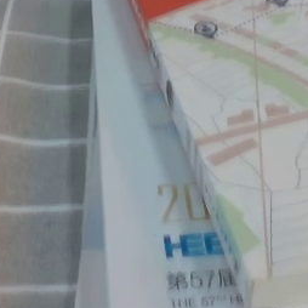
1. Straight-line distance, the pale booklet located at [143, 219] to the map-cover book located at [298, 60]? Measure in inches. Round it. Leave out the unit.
4
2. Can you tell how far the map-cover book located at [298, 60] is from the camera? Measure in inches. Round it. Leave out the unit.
12
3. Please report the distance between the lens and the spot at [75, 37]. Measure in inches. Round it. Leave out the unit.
15
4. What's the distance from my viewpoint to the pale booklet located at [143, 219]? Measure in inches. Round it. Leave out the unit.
11
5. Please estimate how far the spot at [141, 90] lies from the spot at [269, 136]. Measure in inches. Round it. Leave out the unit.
3
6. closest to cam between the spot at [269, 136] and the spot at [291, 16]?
spot at [269, 136]
